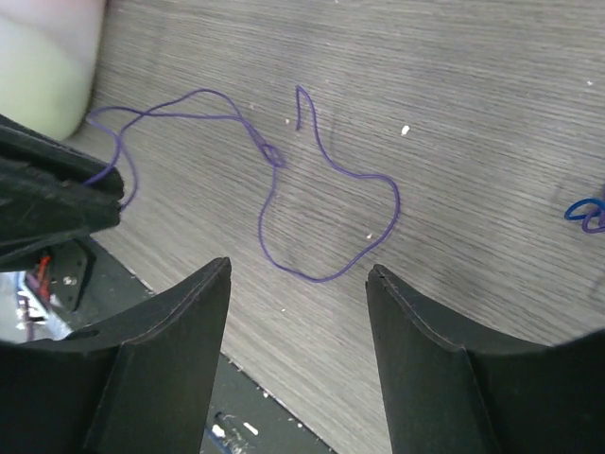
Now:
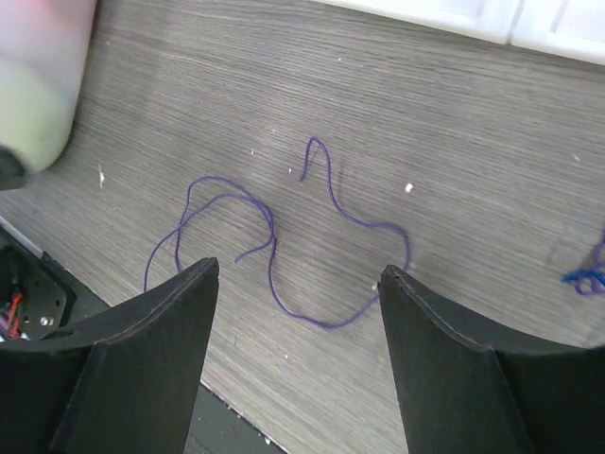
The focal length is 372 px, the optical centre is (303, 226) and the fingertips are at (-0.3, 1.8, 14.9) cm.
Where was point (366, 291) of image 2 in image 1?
[360, 241]
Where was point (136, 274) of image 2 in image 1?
[147, 234]
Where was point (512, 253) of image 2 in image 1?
[515, 193]
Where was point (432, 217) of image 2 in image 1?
[429, 159]
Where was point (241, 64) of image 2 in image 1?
[241, 17]
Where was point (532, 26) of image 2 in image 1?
out of view
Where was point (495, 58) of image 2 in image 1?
out of view
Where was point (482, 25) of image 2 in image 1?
out of view
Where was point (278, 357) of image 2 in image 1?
[275, 311]
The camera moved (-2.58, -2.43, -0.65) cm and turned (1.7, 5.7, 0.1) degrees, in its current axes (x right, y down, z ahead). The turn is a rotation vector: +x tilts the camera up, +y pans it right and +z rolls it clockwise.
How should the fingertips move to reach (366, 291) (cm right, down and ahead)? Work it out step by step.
In image 1: (360, 241)
Lens distortion: small
Without the rotation = (360, 241) rotated by (-1.7, -5.7, -0.1) degrees = (323, 252)
Disparity in x = 323 - 366 = -43 px
Pixels from centre = 323 - 303 = 20 px
Depth = (focal length × move right - pixels from centre × move ahead) / disparity = (372 × (-2.58) - 20 × (-0.65)) / (-43) = (-959.76 - (-13)) / (-43) = -946.76 / (-43) = 22.0 cm
Right of the camera = (x - centre x) × depth / focal length = (366 - 303) × 22.0 / 372 = 3.7 cm
Down from the camera = (y - centre y) × depth / focal length = (291 - 226) × 22.0 / 372 = 3.8 cm
From the fingertips = (right, down, depth) - fingertips = (3.7, 3.8, 22.0) - (-0.3, 1.8, 14.9) = (4.0, 2.0, 7.1) cm
Between the fingers? no
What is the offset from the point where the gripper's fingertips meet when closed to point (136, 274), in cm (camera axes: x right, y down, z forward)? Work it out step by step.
In image 1: (147, 234)
Lens distortion: small
Without the rotation = (147, 234) rotated by (-1.7, -5.7, -0.1) degrees = (101, 246)
Disparity in x = 101 - 136 = -35 px
Pixels from centre = 101 - 303 = -202 px
Depth = (focal length × move right - pixels from centre × move ahead) / disparity = (372 × (-2.58) - (-202) × (-0.65)) / (-35) = (-959.76 - 131.3) / (-35) = -1091.06 / (-35) = 31.2 cm
Right of the camera ≈ -14.1 cm
Down from the camera ≈ 4.1 cm
From the fingertips = (right, down, depth) - fingertips = (-14.1, 4.1, 31.2) - (-0.3, 1.8, 14.9) = (-13.8, 2.3, 16.3) cm
Between the fingers? no
